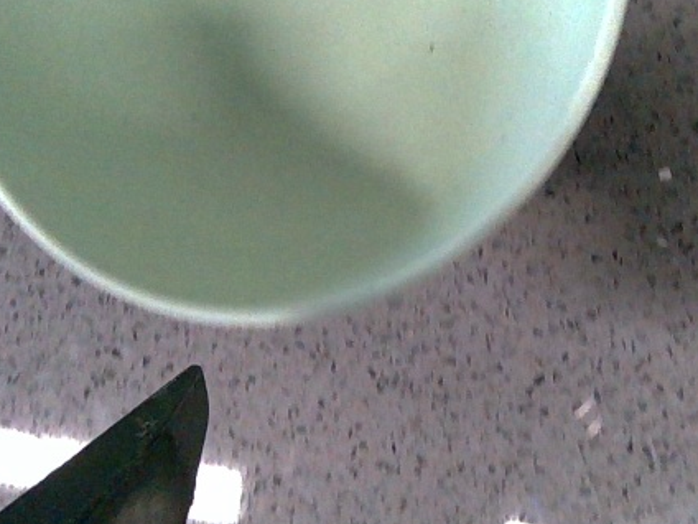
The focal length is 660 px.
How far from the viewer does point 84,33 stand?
0.156 metres

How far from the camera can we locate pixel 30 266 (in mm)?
201

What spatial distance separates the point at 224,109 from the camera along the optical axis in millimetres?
180

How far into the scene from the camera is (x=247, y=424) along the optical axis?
0.186 metres

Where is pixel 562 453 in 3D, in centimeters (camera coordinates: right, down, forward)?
(5.4, 4.9, 16.4)

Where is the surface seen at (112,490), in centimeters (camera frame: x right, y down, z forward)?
(-2.6, 2.5, 7.6)

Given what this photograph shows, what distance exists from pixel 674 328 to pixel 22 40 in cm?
16.3

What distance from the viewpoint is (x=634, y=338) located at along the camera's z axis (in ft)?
0.515

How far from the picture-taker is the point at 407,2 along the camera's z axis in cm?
16.4

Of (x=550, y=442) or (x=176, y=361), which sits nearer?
(x=550, y=442)

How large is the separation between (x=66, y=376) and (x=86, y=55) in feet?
0.312

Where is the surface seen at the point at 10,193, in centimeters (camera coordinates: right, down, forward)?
(-6.6, -1.4, 13.3)

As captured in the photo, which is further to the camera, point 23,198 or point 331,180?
point 331,180

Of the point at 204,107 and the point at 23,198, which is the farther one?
the point at 204,107

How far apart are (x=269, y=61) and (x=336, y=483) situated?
11.5 centimetres

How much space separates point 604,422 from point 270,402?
88 millimetres

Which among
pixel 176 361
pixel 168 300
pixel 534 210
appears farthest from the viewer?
pixel 176 361

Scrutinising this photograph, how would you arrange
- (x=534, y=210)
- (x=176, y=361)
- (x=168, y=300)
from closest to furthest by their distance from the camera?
(x=168, y=300) → (x=534, y=210) → (x=176, y=361)

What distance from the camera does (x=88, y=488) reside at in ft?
0.246

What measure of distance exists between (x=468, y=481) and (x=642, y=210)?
0.082m

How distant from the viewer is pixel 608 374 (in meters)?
0.159

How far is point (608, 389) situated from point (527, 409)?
0.021m

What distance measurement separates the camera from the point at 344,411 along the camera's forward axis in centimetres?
17.8
